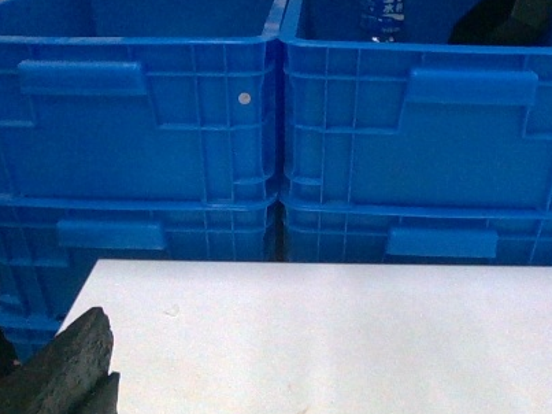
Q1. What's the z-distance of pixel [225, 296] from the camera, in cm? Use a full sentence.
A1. In this image, the depth of pixel [225, 296] is roughly 49.4 cm.

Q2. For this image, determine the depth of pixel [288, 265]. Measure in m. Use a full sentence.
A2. From the viewpoint of this photo, pixel [288, 265] is 0.532 m away.

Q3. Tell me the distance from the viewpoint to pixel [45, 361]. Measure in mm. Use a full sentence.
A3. The distance from the camera to pixel [45, 361] is 85 mm.

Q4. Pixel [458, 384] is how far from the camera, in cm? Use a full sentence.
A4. The distance from the camera to pixel [458, 384] is 40.7 cm.

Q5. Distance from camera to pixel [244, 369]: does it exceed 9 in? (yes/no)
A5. yes

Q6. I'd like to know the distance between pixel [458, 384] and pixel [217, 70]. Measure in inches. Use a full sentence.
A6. The straight-line distance between pixel [458, 384] and pixel [217, 70] is 12.2 in.

